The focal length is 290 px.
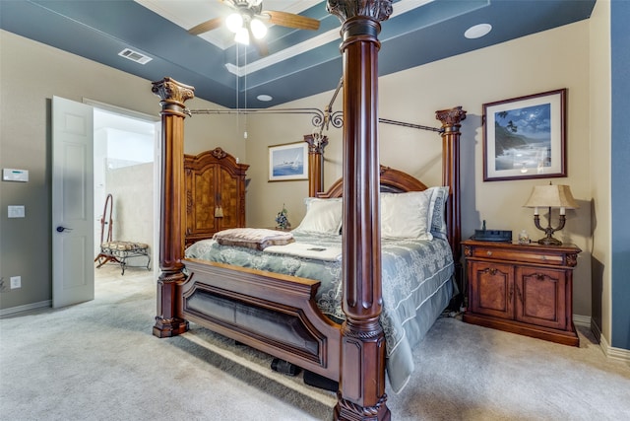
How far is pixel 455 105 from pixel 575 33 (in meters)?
1.15

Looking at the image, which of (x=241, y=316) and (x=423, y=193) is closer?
(x=241, y=316)

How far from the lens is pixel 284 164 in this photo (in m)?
4.95

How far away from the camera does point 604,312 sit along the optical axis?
2303 mm

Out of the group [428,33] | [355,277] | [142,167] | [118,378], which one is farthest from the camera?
[142,167]

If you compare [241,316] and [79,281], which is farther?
[79,281]

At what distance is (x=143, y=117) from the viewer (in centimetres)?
404

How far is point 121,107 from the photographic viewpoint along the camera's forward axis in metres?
3.80

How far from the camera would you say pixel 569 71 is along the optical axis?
280 cm

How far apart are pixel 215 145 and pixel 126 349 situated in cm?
359

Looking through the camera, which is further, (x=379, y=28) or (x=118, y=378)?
(x=118, y=378)

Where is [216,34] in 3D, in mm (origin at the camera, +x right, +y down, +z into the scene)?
(-1263, -2250, 3705)

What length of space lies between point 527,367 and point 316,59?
3.66 m

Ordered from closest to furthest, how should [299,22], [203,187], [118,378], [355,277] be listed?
1. [355,277]
2. [118,378]
3. [299,22]
4. [203,187]

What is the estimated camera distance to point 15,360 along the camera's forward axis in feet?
6.85

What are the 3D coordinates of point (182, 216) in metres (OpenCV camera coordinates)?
(-1.17, 0.05, 2.57)

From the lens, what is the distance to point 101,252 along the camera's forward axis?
212 inches

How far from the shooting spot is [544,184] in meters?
2.90

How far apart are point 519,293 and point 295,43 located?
12.0ft

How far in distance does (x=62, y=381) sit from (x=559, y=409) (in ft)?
9.65

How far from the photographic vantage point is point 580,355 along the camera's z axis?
2166 mm

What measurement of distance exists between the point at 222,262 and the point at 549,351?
261 centimetres

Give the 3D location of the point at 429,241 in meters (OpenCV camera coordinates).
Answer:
(1.06, 0.28, 2.69)
